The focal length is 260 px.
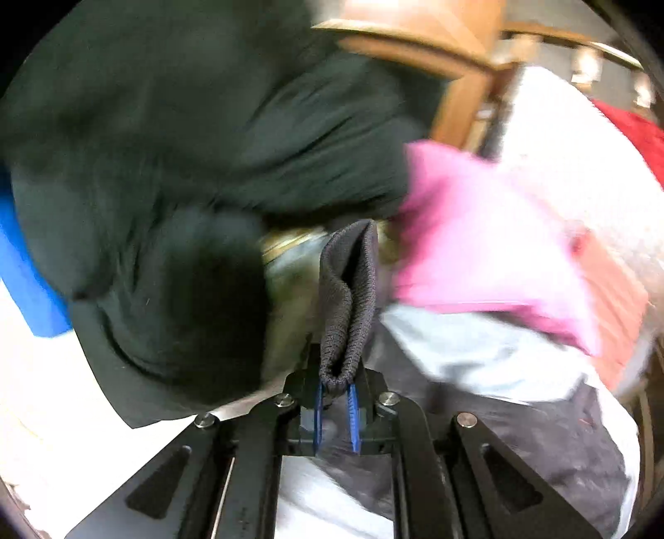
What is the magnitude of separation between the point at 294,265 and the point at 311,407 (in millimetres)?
196

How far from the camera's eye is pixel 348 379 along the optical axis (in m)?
0.090

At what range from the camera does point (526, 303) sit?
6.93 inches

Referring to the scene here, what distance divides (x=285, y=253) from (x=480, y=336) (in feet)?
0.874

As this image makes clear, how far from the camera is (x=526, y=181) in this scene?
518mm

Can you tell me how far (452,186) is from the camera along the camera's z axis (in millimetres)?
204

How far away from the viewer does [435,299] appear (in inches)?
6.74

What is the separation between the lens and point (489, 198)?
0.189 metres

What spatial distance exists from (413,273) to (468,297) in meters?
0.048

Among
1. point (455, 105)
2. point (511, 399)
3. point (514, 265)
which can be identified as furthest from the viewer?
point (455, 105)

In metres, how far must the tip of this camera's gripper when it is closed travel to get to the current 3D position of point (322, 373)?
0.039

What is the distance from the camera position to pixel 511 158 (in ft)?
1.878

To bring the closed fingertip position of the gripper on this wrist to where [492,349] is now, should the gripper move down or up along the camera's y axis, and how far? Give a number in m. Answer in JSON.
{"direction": "down", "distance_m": 0.058}

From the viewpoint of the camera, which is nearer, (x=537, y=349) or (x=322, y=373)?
(x=322, y=373)

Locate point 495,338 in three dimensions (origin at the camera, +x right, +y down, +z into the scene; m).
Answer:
(0.224, 0.079, 0.286)

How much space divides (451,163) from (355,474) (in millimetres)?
313

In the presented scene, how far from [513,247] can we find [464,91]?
51.7 cm

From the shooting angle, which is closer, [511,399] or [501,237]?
[501,237]

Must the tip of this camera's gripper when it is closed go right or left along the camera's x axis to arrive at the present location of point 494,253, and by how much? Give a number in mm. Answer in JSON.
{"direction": "right", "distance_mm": 133}

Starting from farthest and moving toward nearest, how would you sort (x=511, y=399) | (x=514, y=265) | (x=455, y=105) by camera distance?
(x=455, y=105), (x=511, y=399), (x=514, y=265)

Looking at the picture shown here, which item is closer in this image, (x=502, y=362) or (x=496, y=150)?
(x=502, y=362)

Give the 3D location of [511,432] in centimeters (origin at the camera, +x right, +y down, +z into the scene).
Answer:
(22.4, 18.9, 21.2)

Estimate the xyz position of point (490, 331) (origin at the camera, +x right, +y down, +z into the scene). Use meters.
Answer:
(0.216, 0.068, 0.288)

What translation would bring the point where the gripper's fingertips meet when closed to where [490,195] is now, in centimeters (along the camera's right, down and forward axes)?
(14.7, -11.3, 6.0)

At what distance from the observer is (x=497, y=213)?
0.183 m

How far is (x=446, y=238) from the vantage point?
181mm

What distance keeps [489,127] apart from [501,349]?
674 millimetres
